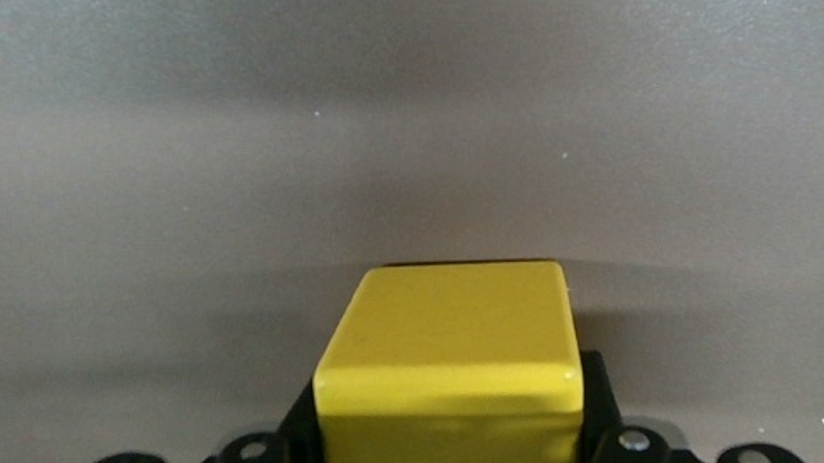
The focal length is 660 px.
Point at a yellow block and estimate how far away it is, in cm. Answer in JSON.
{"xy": [451, 386], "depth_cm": 11.7}
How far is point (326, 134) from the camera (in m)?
0.16
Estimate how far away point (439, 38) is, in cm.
15.1
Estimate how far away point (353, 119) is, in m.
0.16
